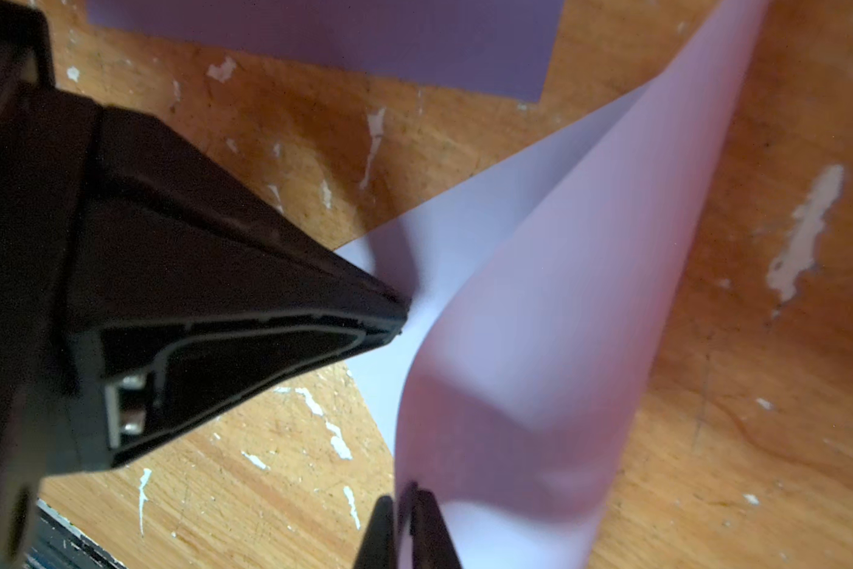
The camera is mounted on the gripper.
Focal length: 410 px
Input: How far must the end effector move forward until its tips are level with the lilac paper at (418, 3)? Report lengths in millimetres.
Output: 57 millimetres
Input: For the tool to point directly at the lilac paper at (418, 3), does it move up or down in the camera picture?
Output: Up
